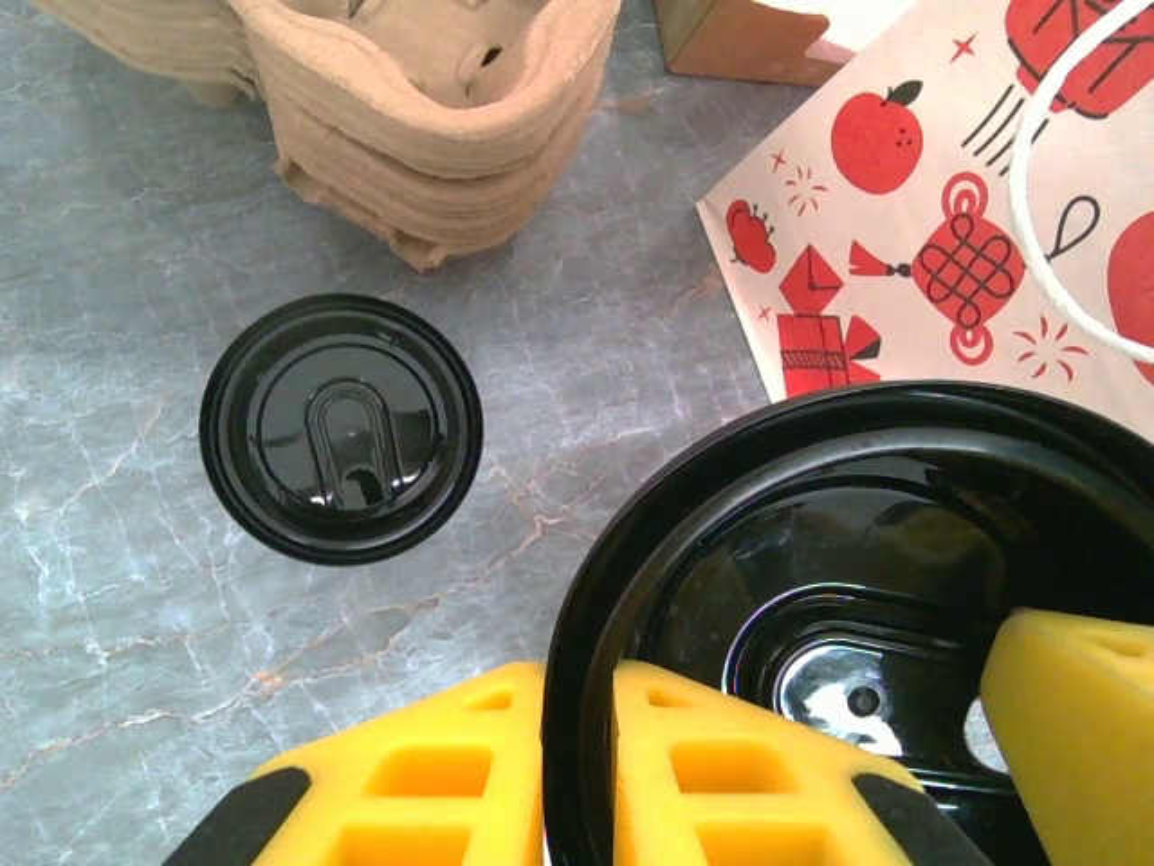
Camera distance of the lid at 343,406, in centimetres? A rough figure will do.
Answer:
25 cm
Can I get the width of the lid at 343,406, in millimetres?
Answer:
88 mm
